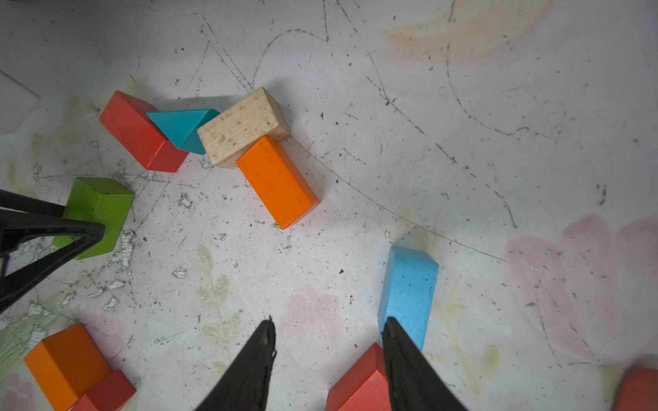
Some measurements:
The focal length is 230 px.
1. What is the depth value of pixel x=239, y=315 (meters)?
Roughly 0.21 m from the viewpoint.
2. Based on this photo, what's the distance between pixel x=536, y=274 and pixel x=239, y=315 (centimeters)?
Approximately 24 cm.
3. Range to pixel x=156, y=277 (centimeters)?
Roughly 22 cm from the viewpoint.
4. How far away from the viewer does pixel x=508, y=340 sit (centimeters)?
17 cm, roughly.
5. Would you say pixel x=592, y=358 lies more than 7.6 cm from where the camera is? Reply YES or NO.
YES
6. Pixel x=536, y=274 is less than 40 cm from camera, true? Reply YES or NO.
YES
